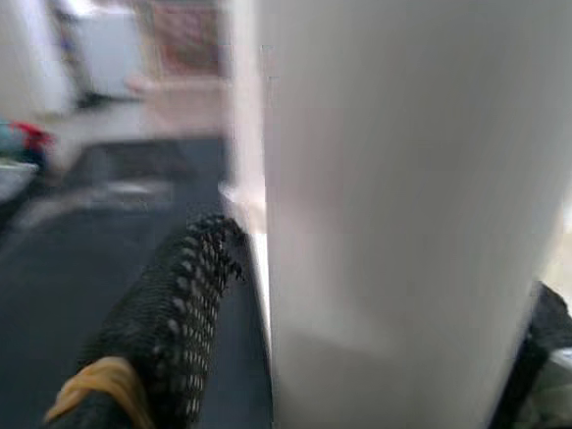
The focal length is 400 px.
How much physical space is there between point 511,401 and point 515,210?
1.20 inches

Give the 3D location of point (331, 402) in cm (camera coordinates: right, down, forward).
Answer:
(0.7, 2.9, 6.1)

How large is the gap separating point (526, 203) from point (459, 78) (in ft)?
0.06

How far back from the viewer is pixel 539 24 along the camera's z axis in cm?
4.3

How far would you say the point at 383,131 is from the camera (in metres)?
0.05

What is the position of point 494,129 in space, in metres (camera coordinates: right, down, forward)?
(0.025, -0.010, 0.047)

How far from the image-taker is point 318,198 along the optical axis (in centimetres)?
5.8

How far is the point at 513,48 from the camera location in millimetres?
45

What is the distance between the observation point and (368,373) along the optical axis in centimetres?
5.7

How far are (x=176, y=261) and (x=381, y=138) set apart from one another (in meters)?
0.04

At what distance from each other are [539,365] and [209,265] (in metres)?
0.06

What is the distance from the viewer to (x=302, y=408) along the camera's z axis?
66mm

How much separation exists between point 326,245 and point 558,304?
0.135 feet

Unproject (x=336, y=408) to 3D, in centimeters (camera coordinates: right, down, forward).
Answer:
(0.8, 3.0, 6.1)

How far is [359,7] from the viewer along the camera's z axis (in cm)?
4.6

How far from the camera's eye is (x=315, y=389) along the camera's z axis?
2.45 inches

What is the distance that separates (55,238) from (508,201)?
0.44 meters

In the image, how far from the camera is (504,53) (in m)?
0.04
